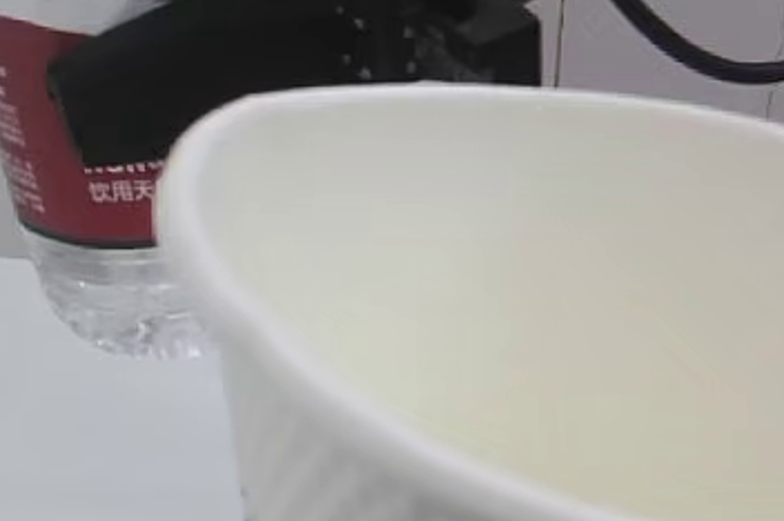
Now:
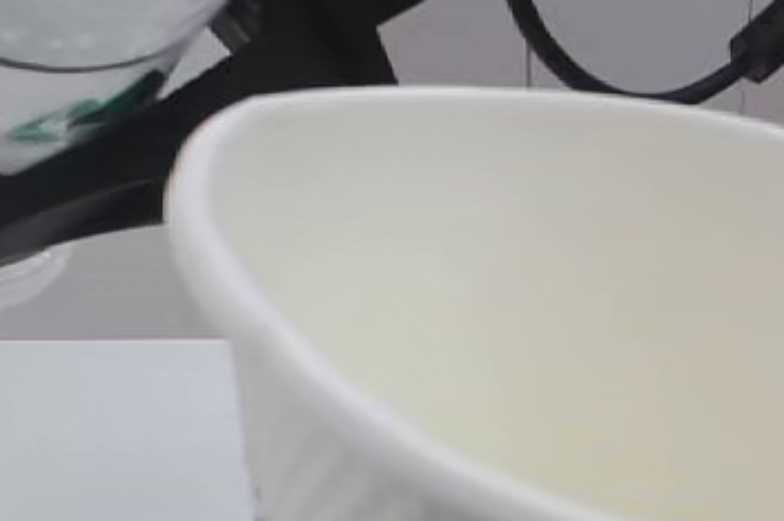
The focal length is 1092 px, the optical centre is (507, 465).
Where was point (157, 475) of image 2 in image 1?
[168, 403]
